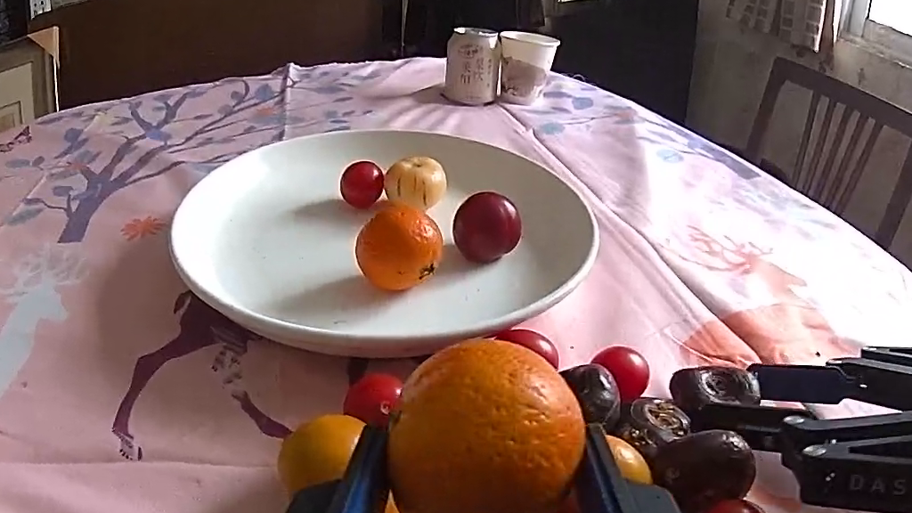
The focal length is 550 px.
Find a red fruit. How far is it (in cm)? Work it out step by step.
Location: (485, 223)
Edge pixels: (455, 242), (517, 211)
Size in the image = sqrt((517 - 455)**2 + (242 - 211)**2) = 69 px
True size ~ 4.0 cm
Distance from the camera = focal length * true size / size in the image = 550 * 4.0 / 69 = 31.9 cm
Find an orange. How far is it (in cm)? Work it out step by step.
Location: (485, 428)
Edge pixels: (396, 412), (571, 480)
Size in the image = sqrt((571 - 396)**2 + (480 - 412)**2) = 188 px
True size ~ 3.8 cm
Distance from the camera = focal length * true size / size in the image = 550 * 3.8 / 188 = 11.1 cm
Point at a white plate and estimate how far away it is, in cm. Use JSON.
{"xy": [263, 236], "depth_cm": 32.9}
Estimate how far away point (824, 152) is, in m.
0.864
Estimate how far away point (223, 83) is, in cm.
65.0
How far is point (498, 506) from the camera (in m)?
0.101
